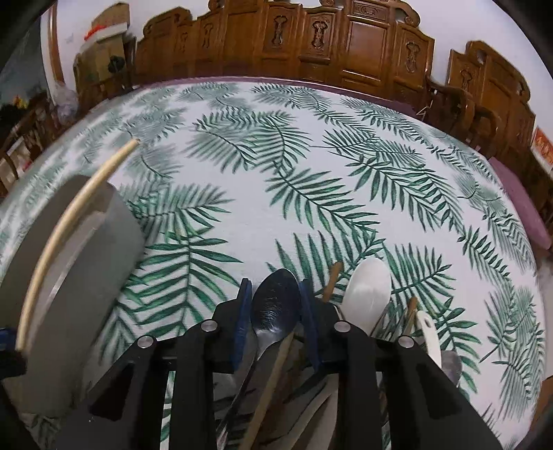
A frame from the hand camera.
**Check the photo: how much farther is the leaf-print tablecloth at (311, 172) than the white handle at (429, 332)?
(1) 35 mm
(2) 61 mm
(3) 106 mm**
(3) 106 mm

